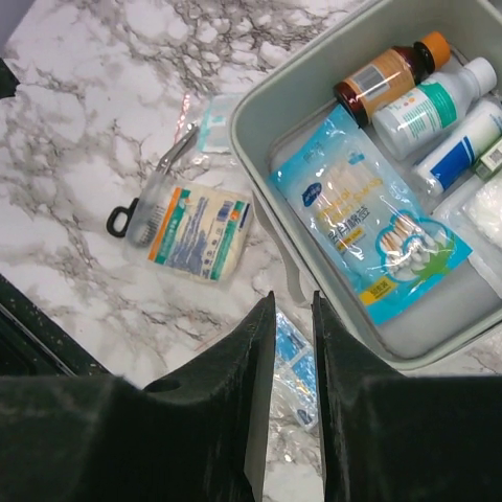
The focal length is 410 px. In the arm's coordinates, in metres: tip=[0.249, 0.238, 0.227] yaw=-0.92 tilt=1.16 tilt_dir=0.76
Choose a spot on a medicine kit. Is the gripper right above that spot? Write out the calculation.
Medicine kit: pixel (247, 130)
Going straight down, the gripper lands at: (366, 343)
Offset right in the image ≈ -0.083 m
Offset up in the image ≈ 0.174 m
Image right, in the arm's axes = (cos(yaw), sin(yaw)) = (cos(-0.92), sin(-0.92)) = (0.606, -0.796)
Image up, in the arm's axes = (-sin(yaw), cos(yaw)) = (0.796, 0.606)
Move = offset right × image right + offset up × image up = -0.083 × (0.606, -0.796) + 0.174 × (0.796, 0.606) = (0.088, 0.172) m
Target = tip + move = (0.249, 0.238) + (0.088, 0.172) = (0.337, 0.410) m
Distance to move = √(0.088² + 0.172²) = 0.193 m
Lined up (within 0.02 m)? 0.193 ≥ 0.02, so no
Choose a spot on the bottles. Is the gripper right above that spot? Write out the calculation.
Bottles: pixel (423, 105)
Going straight down, the gripper lands at: (366, 343)
Offset right in the image ≈ 0.061 m
Offset up in the image ≈ 0.180 m
Image right, in the arm's axes = (cos(yaw), sin(yaw)) = (cos(-0.92), sin(-0.92)) = (0.606, -0.796)
Image up, in the arm's axes = (-sin(yaw), cos(yaw)) = (0.796, 0.606)
Move = offset right × image right + offset up × image up = 0.061 × (0.606, -0.796) + 0.180 × (0.796, 0.606) = (0.180, 0.061) m
Target = tip + move = (0.249, 0.238) + (0.180, 0.061) = (0.429, 0.299) m
Distance to move = √(0.180² + 0.061²) = 0.190 m
Lined up (within 0.02 m)? 0.190 ≥ 0.02, so no
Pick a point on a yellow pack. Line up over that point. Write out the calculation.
Yellow pack: pixel (194, 231)
Going straight down, the gripper lands at: (366, 343)
Offset right in the image ≈ -0.166 m
Offset up in the image ≈ 0.114 m
Image right, in the arm's axes = (cos(yaw), sin(yaw)) = (cos(-0.92), sin(-0.92)) = (0.606, -0.796)
Image up, in the arm's axes = (-sin(yaw), cos(yaw)) = (0.796, 0.606)
Move = offset right × image right + offset up × image up = -0.166 × (0.606, -0.796) + 0.114 × (0.796, 0.606) = (-0.010, 0.201) m
Target = tip + move = (0.249, 0.238) + (-0.010, 0.201) = (0.239, 0.439) m
Distance to move = √((-0.010)² + 0.201²) = 0.201 m
Lined up to begin with (within 0.02 m)? 0.201 ≥ 0.02, so no
